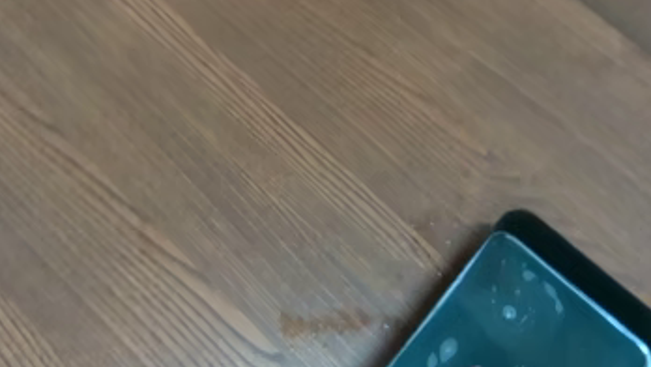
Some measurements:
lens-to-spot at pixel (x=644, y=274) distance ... 0.573 metres.
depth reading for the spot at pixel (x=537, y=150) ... 0.611 metres.
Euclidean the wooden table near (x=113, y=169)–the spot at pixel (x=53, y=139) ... 0.058 metres.
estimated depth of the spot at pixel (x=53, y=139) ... 0.502 metres.
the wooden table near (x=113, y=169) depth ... 0.502 metres.
